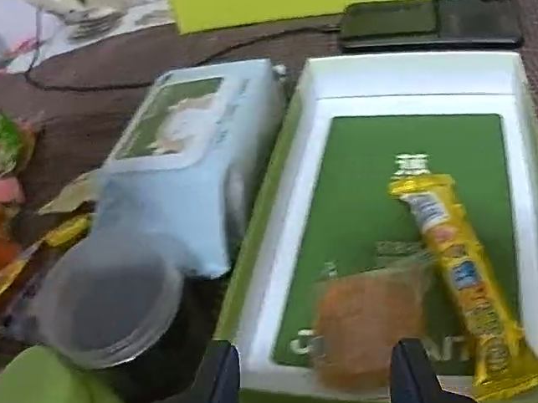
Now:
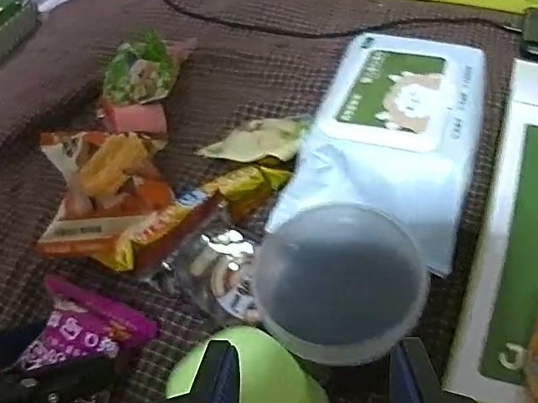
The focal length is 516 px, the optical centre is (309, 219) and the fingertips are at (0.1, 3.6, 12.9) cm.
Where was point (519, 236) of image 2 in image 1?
[316, 224]
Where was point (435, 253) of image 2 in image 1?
[213, 257]
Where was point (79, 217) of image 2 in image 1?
out of view
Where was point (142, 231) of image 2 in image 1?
out of view
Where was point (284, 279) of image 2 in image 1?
[62, 303]
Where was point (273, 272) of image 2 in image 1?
[54, 298]
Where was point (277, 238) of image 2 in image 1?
[55, 272]
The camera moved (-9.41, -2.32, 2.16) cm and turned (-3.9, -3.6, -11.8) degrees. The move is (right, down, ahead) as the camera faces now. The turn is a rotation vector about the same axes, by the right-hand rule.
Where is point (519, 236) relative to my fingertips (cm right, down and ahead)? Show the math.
Same point in image 1: (316, 224)
Lens distortion: too large to triangulate
Estimated depth ≈ 27.1 cm
Right of the camera ≈ 11.7 cm
Down from the camera ≈ 0.9 cm
From the fingertips = (right, down, depth) − fingertips = (11.7, 0.9, 27.1) − (0.1, 3.6, 12.9) = (11.6, -2.7, 14.2) cm
Between the fingers? no
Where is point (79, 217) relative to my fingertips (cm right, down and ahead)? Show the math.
Same point in image 1: out of view, so can't triangulate
Estimated depth ≈ 27.7 cm
Right of the camera ≈ -13.3 cm
Down from the camera ≈ -0.1 cm
From the fingertips = (right, down, depth) − fingertips = (-13.3, -0.1, 27.7) − (0.1, 3.6, 12.9) = (-13.4, -3.7, 14.8) cm
Between the fingers? no
